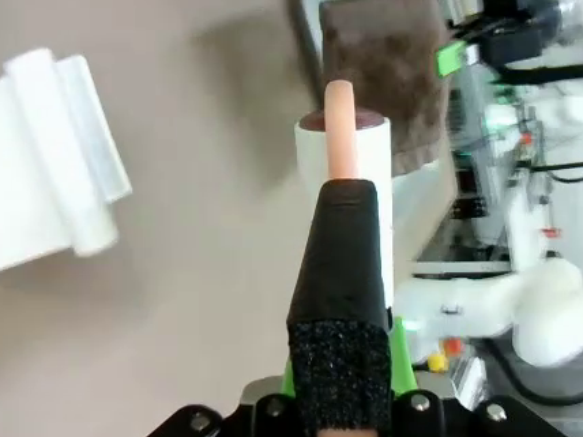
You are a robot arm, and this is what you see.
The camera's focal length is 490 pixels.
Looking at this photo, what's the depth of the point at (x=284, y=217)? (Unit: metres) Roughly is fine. 0.52 metres.
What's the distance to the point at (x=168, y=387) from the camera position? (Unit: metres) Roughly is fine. 0.39 metres.
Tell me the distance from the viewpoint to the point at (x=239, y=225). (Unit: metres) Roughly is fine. 0.47 metres.
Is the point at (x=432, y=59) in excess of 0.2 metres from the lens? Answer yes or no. Yes.
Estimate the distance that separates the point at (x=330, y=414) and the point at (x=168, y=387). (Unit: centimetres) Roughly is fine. 34 centimetres.
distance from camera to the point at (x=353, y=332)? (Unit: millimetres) 89 millimetres.
